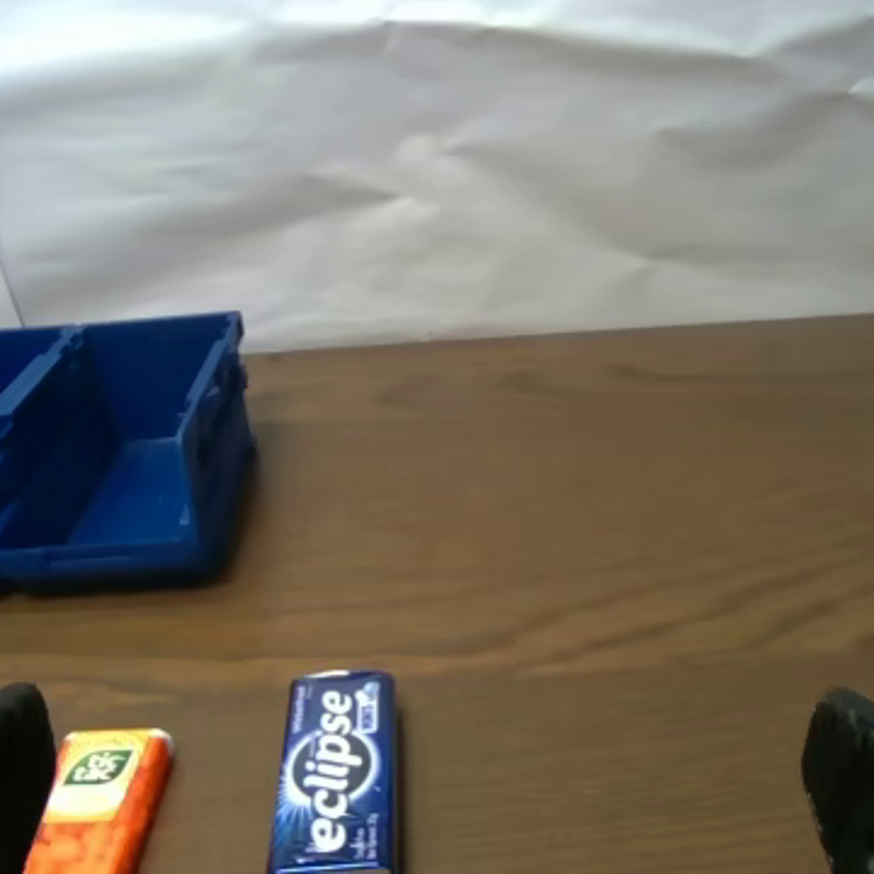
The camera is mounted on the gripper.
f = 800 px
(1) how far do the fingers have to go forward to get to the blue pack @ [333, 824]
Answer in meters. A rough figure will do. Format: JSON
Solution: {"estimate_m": 0.09}
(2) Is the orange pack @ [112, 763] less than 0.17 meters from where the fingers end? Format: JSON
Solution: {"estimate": false}
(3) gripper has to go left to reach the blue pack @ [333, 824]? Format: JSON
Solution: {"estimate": true}
